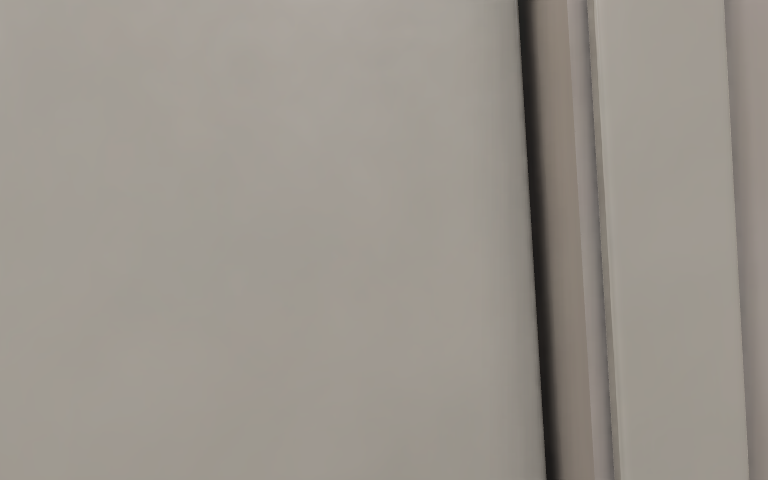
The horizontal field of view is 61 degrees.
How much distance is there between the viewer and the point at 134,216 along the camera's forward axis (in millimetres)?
376

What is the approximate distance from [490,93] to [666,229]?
129 millimetres

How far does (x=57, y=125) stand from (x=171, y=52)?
0.077m

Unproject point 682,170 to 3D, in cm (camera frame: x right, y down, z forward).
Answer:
(14.1, -3.3, 31.0)

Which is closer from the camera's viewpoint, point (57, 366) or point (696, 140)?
point (696, 140)

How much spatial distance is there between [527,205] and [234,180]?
0.562ft

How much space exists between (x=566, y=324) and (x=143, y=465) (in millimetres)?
254

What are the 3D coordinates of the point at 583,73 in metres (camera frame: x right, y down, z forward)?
(0.097, -0.081, 0.320)

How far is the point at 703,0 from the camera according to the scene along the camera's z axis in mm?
309

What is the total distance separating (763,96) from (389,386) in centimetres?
24.9

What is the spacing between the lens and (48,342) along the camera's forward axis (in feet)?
1.235

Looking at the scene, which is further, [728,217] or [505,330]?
[505,330]

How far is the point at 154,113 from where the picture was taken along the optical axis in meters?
0.376

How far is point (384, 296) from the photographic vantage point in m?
0.382

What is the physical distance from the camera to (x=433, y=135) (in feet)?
1.250

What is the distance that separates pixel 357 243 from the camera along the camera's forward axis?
0.381 meters

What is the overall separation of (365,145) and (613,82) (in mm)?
140

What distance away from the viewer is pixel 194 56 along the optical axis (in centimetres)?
37.6

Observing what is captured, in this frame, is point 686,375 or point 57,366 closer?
point 686,375

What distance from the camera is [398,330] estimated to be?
383 mm

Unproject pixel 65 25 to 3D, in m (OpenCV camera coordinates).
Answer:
(-0.182, -0.122, 0.373)
